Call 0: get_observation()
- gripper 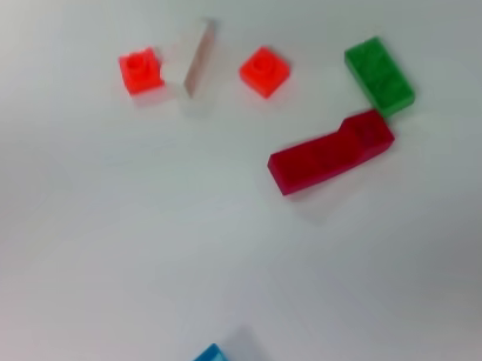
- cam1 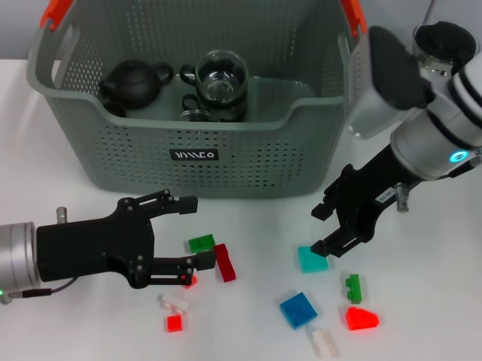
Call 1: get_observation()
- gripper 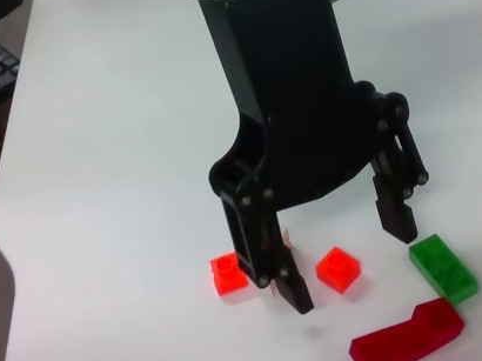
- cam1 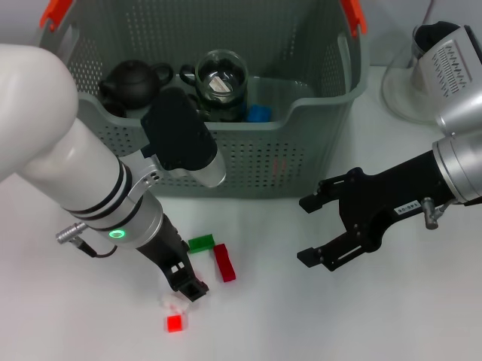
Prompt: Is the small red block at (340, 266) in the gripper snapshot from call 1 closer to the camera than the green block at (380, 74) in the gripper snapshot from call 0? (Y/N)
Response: N

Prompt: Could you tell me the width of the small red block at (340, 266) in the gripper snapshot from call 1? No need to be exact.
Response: 19 mm

